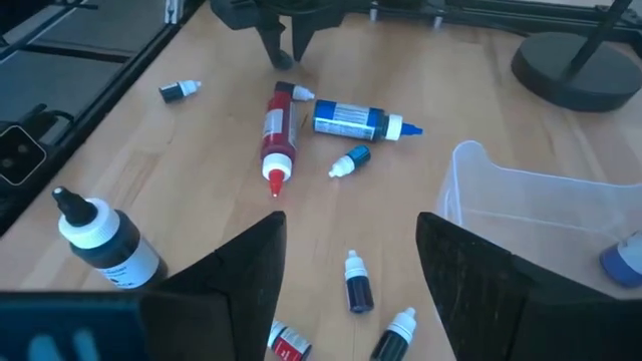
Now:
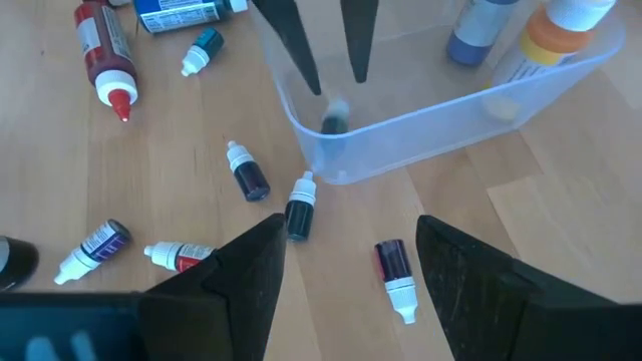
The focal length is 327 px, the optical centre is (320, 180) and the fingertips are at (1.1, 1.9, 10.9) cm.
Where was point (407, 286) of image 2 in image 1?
out of view
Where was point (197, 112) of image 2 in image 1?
[329, 210]
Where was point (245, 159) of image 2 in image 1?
[360, 273]
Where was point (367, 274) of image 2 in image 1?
out of view
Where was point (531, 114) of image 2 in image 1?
out of view
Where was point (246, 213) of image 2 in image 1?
[344, 321]
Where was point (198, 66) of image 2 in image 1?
[343, 172]
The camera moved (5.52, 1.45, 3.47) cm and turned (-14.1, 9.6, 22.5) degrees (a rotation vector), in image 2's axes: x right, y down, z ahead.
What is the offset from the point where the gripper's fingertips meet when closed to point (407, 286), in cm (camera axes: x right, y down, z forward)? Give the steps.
Match in image 1: out of view, so can't triangulate
Depth ~ 19.5 cm
Right of the camera = (x - centre x) * depth / focal length = (407 - 320) * 19.5 / 327 = 5.2 cm
Down from the camera = (y - centre y) * depth / focal length = (286 - 180) * 19.5 / 327 = 6.3 cm
Offset = (right, down, depth) - fingertips = (5.2, 6.3, 19.5) - (1.1, 1.9, 10.9) = (4.1, 4.4, 8.6) cm
Is that point where the fingertips would close? no
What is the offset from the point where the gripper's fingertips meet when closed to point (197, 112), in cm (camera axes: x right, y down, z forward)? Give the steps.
Match in image 1: (329, 210)
Lens distortion: small
Corrected for the turn = (329, 210) rotated by (14.1, -9.6, -22.5) degrees = (270, 136)
Shift in x = 270 - 197 = 73 px
Pixels from centre = 270 - 320 = -50 px
Depth = (focal length * move right - pixels from centre * move ahead) / shift = (327 * 5.52 - (-50) * 3.47) / 73 = (1805.04 - (-173.5)) / 73 = 1978.54 / 73 = 27.1 cm
Right of the camera = (x - centre x) * depth / focal length = (197 - 320) * 27.1 / 327 = -10.2 cm
Down from the camera = (y - centre y) * depth / focal length = (112 - 180) * 27.1 / 327 = -5.6 cm
Offset = (right, down, depth) - fingertips = (-10.2, -5.6, 27.1) - (1.1, 1.9, 10.9) = (-11.3, -7.5, 16.2) cm
Is that point where the fingertips would close? no
